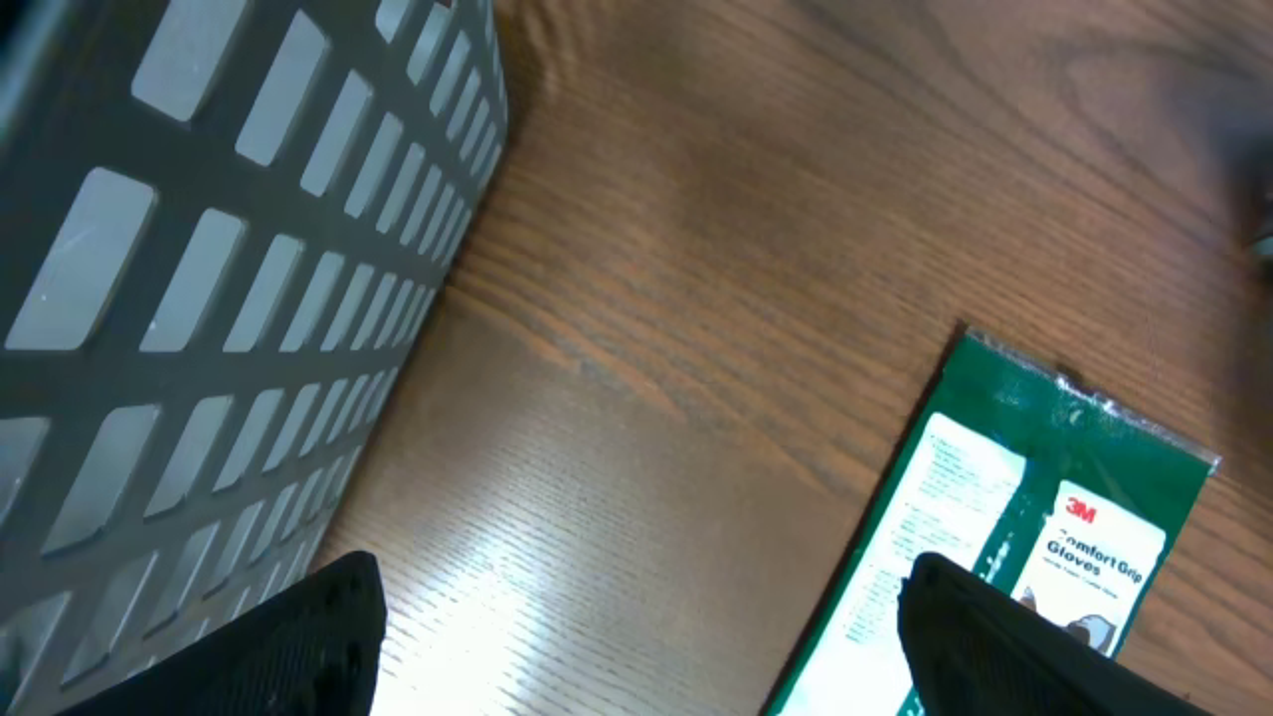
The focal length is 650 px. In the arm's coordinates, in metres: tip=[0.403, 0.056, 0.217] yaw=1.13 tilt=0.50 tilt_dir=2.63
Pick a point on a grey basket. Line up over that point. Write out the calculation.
Grey basket: at (253, 140)
Spot straight below the gripper: (620, 445)
Offset right in the image ~ -0.066 m
Offset up in the image ~ 0.070 m
Image right, in the arm's axes = (cos(yaw), sin(yaw)) = (cos(1.13), sin(1.13)) = (0.427, 0.904)
Image up, in the arm's axes = (-sin(yaw), cos(yaw)) = (-0.904, 0.427)
Move = offset right * image right + offset up * image up = -0.066 * (0.427, 0.904) + 0.070 * (-0.904, 0.427) = (-0.091, -0.030) m
Goal = tip + move = (0.403, 0.056) + (-0.091, -0.030) = (0.312, 0.026) m
Distance to move = sqrt((-0.091)**2 + (-0.030)**2) = 0.096 m
Lined up before the move (within 0.02 m)? 0.096 >= 0.02, so no
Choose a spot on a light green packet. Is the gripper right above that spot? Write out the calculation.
Light green packet: at (1041, 486)
Spot straight below the gripper: (620, 445)
Offset right in the image ~ 0.205 m
Offset up in the image ~ -0.017 m
Image right, in the arm's axes = (cos(yaw), sin(yaw)) = (cos(1.13), sin(1.13)) = (0.427, 0.904)
Image up, in the arm's axes = (-sin(yaw), cos(yaw)) = (-0.904, 0.427)
Move = offset right * image right + offset up * image up = 0.205 * (0.427, 0.904) + (-0.017) * (-0.904, 0.427) = (0.103, 0.178) m
Goal = tip + move = (0.403, 0.056) + (0.103, 0.178) = (0.506, 0.234) m
Distance to move = sqrt(0.103**2 + 0.178**2) = 0.206 m
Lined up (within 0.02 m)? 0.206 >= 0.02, so no
